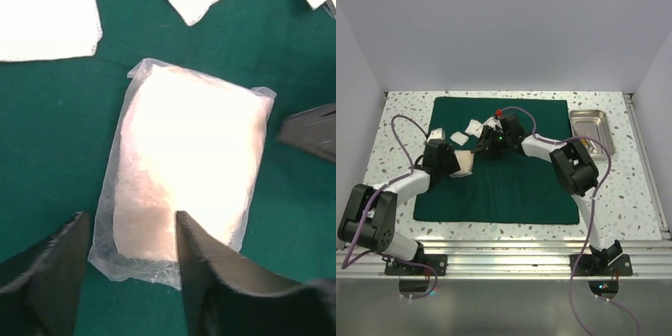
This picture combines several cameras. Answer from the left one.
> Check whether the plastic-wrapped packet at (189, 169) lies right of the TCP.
Yes
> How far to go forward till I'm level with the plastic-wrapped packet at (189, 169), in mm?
Approximately 31 mm
